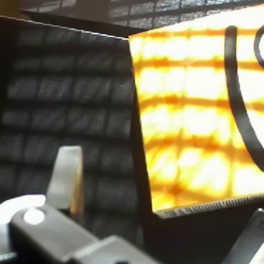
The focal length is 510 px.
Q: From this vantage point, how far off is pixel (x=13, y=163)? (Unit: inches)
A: The z-distance from the camera to pixel (x=13, y=163) is 23.1 inches.
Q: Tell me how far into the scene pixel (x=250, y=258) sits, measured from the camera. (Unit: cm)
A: In this image, the depth of pixel (x=250, y=258) is roughly 41.5 centimeters.
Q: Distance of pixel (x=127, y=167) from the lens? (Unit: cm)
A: Looking through the camera, pixel (x=127, y=167) is about 55.4 centimeters away.
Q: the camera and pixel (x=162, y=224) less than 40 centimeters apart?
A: no
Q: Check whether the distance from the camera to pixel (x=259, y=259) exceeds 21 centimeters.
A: yes
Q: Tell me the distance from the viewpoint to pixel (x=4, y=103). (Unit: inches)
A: In camera coordinates, pixel (x=4, y=103) has a depth of 24.3 inches.
